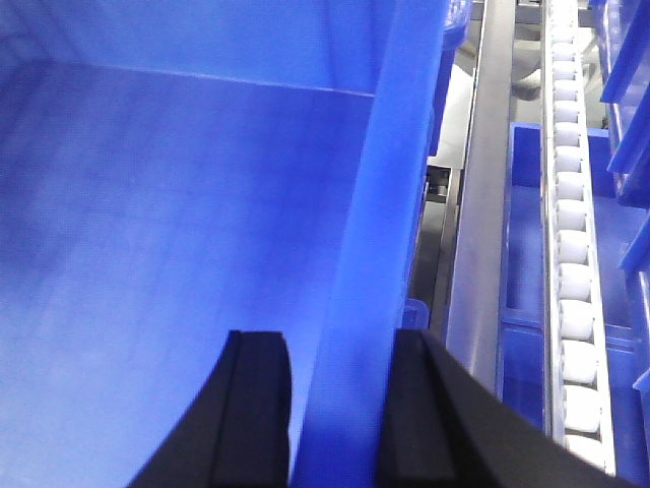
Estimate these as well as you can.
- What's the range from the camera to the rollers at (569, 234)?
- 441 mm
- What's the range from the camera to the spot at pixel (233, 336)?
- 108 mm
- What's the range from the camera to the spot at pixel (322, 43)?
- 316 mm
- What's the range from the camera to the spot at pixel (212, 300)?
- 270 mm
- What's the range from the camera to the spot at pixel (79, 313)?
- 288 mm
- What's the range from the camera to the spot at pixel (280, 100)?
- 341 mm
